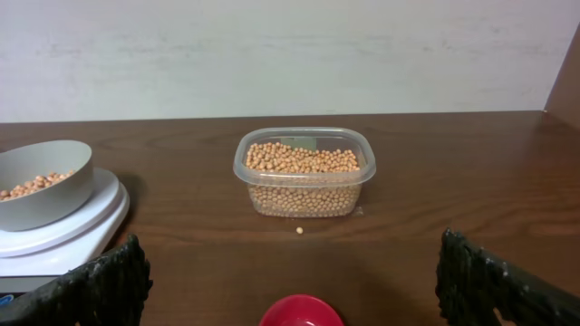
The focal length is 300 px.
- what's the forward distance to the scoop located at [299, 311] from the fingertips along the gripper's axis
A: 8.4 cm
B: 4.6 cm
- A
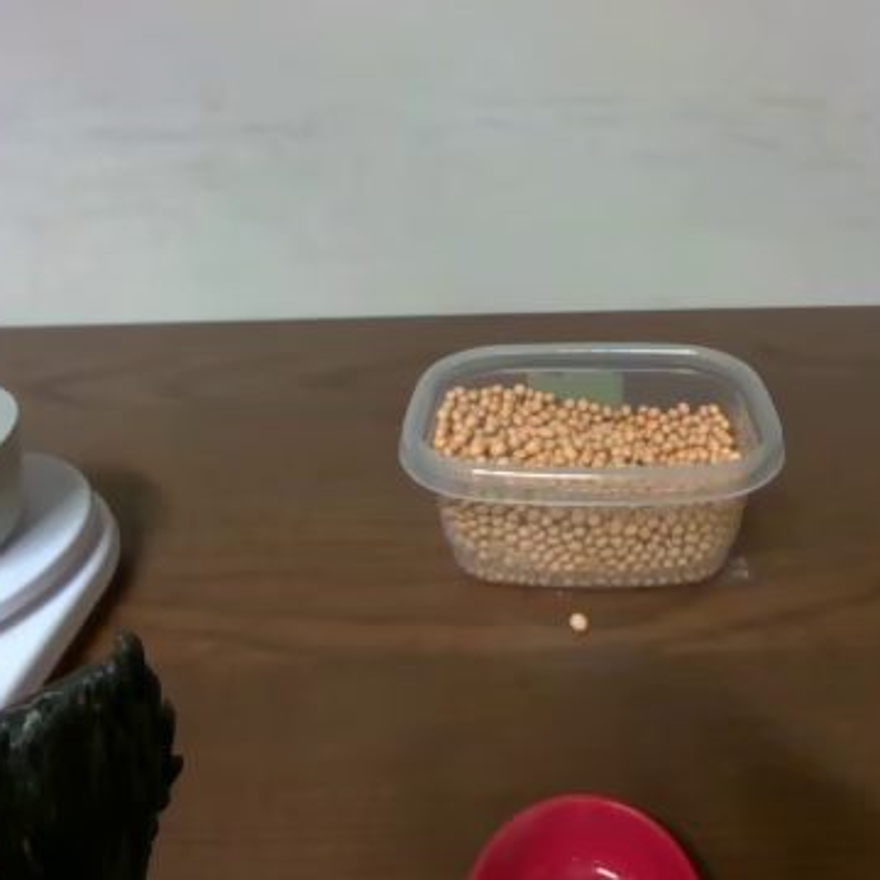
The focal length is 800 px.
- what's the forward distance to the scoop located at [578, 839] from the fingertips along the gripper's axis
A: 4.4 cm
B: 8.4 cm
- B
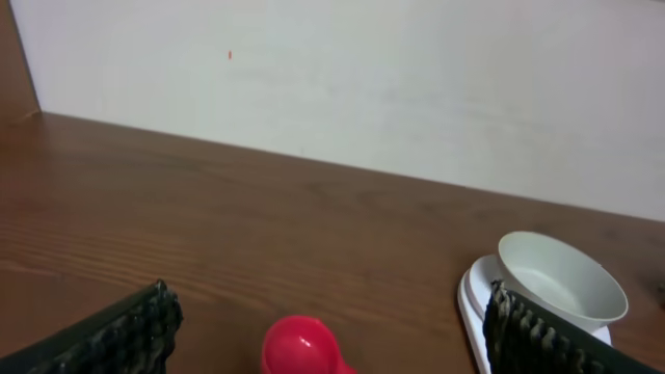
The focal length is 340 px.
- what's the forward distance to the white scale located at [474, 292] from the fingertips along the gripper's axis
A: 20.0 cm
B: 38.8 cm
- A
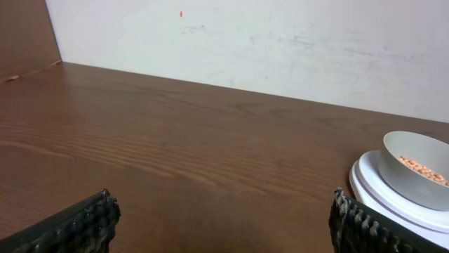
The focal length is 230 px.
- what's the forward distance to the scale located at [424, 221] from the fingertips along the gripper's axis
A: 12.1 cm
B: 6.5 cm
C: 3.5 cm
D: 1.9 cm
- A
